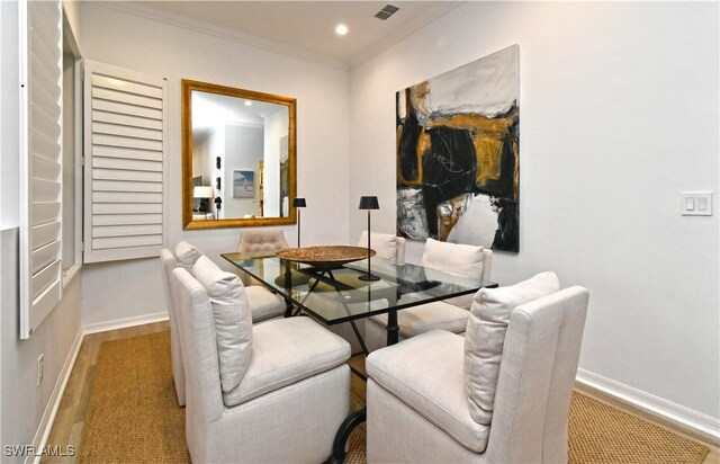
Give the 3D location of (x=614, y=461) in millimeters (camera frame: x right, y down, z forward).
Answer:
(1170, 1051, 1646)

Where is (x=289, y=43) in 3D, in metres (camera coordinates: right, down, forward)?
(-0.81, -2.18, 4.15)

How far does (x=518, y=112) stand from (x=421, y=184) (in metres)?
1.14

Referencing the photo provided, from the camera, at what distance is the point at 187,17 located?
11.7 feet

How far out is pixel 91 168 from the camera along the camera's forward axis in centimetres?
310

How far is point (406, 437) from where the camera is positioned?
1.37m

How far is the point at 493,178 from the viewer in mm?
2908

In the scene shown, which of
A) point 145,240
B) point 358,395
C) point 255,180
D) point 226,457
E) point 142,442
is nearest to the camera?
point 226,457

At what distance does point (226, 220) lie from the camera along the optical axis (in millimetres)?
3961

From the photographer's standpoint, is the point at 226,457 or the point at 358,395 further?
the point at 358,395

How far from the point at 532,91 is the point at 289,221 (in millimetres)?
2898

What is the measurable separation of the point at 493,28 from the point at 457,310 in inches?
89.7

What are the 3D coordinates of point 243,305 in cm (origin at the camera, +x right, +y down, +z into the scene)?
(-47, 30, 144)

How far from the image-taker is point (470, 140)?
307 centimetres

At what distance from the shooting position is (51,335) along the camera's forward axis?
6.68 ft

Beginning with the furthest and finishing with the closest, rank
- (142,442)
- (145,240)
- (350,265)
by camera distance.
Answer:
1. (145,240)
2. (350,265)
3. (142,442)

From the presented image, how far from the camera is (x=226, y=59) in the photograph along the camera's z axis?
3898 millimetres

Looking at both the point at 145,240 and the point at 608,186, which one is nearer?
the point at 608,186

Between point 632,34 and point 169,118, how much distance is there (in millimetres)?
3796

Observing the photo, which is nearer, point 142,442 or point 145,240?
point 142,442

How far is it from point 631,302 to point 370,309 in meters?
1.67

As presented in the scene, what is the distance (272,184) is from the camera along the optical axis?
4.26 meters

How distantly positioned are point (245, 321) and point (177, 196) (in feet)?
8.83
